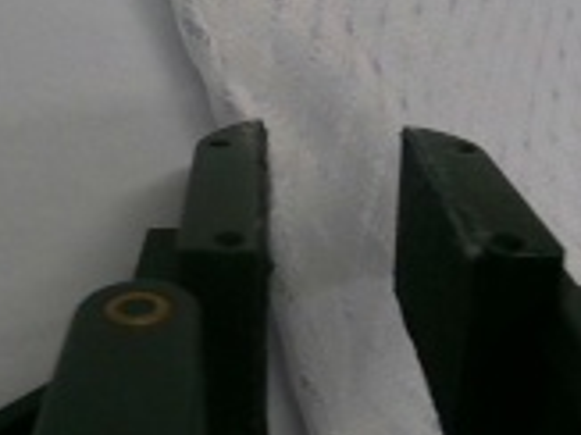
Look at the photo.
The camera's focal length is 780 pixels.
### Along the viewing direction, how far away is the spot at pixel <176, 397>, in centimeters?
6.1 cm.

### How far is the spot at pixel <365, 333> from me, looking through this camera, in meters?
0.128 m.

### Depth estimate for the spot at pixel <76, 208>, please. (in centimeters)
12.5 cm.

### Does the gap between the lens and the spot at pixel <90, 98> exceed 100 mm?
Yes.

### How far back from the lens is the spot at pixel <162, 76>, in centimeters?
13.5 cm.

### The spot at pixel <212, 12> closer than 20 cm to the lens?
Yes.

